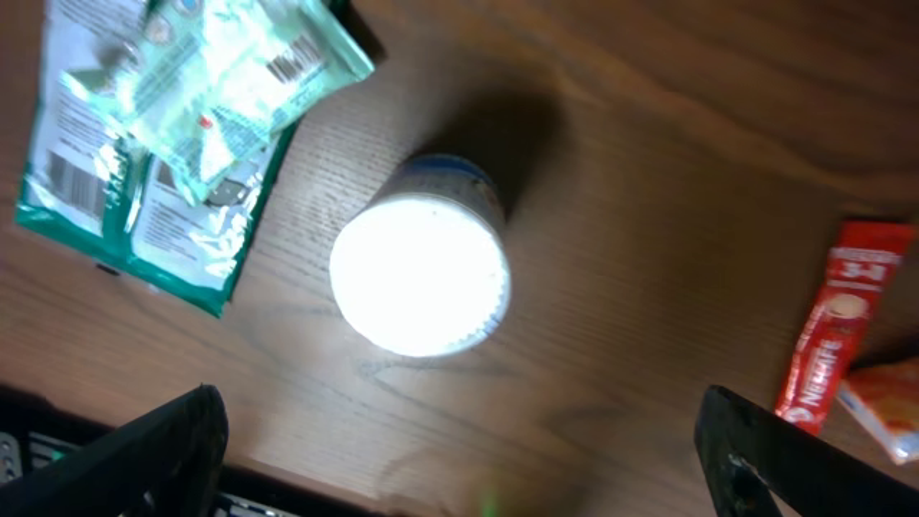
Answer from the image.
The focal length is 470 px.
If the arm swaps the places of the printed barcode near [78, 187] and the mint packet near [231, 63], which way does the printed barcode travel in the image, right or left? right
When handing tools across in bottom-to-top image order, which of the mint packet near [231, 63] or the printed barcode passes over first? the printed barcode
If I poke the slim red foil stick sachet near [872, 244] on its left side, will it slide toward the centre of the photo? no
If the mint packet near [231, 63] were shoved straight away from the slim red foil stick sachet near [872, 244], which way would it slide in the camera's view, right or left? left
